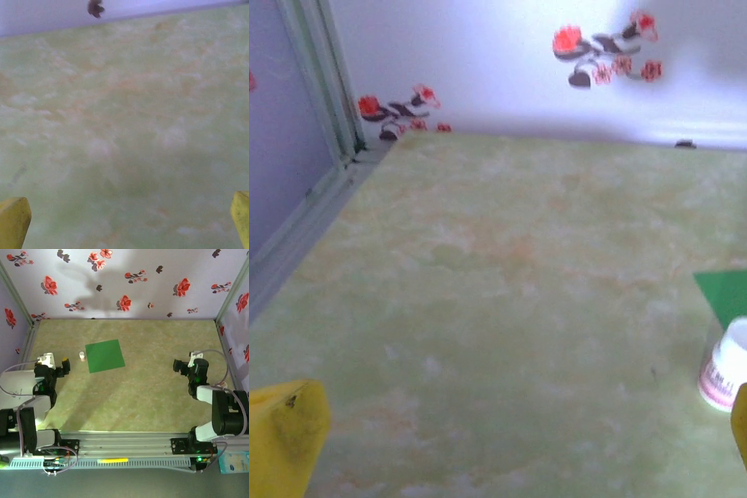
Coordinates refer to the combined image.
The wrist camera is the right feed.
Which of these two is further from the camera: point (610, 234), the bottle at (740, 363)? point (610, 234)
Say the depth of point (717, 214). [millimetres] Estimated at 356mm.
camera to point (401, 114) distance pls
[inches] About 19.7in.
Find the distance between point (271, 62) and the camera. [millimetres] Somewhere near 395mm.
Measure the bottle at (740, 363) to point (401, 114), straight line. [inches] 17.4in
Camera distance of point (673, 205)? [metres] It's 0.368m away.
